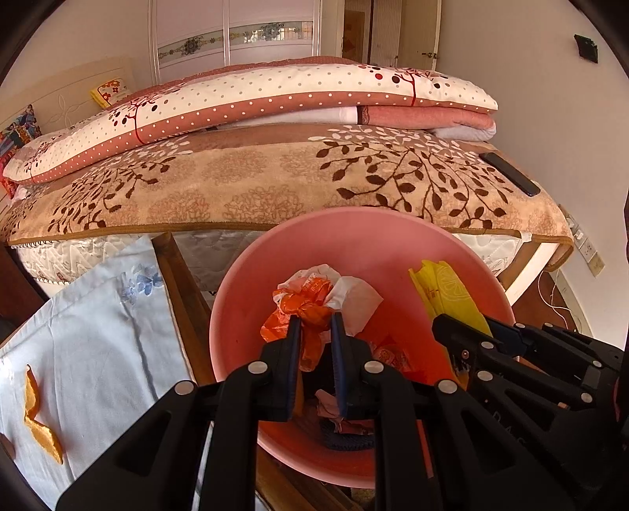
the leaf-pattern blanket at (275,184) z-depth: 0.306 m
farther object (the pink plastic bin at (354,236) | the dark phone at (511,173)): the dark phone
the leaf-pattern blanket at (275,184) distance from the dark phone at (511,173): 0.479 m
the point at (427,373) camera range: 0.247 m
